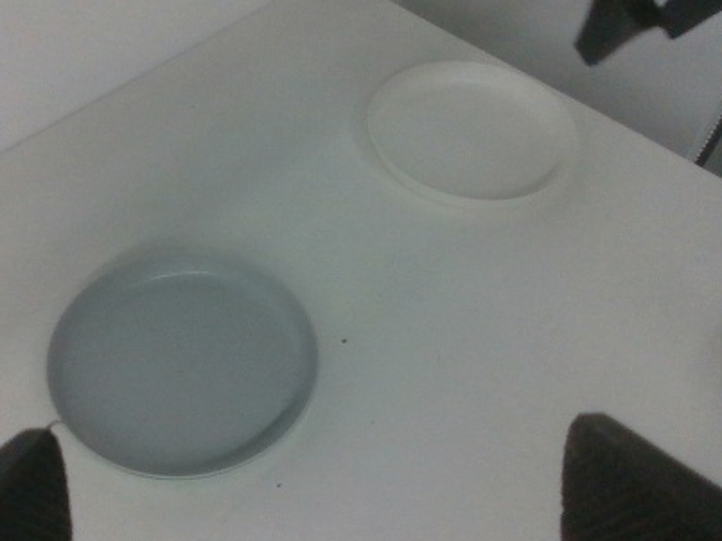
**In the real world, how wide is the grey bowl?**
18.5 cm

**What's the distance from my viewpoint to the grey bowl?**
59.1 cm

